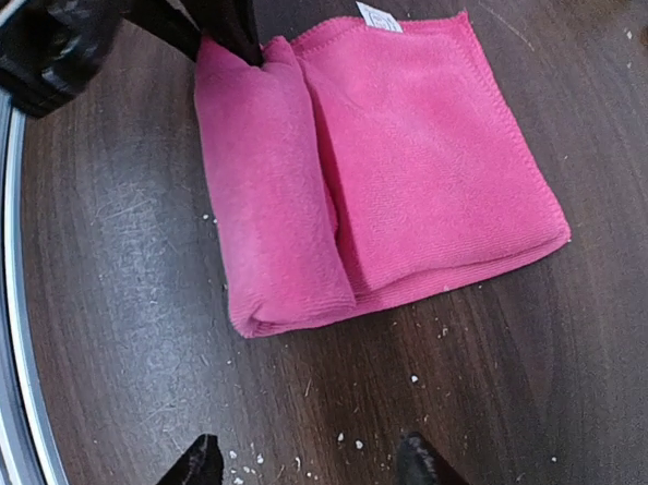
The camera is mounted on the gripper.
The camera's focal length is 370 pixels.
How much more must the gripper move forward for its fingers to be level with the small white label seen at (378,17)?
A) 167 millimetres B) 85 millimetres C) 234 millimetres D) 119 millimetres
A
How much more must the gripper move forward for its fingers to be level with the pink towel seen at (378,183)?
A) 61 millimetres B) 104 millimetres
B
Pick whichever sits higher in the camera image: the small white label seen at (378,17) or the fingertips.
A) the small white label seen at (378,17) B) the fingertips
A
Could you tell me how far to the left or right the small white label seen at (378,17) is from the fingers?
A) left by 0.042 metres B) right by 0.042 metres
B
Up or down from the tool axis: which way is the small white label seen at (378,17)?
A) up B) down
A
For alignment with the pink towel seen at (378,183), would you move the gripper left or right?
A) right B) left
A
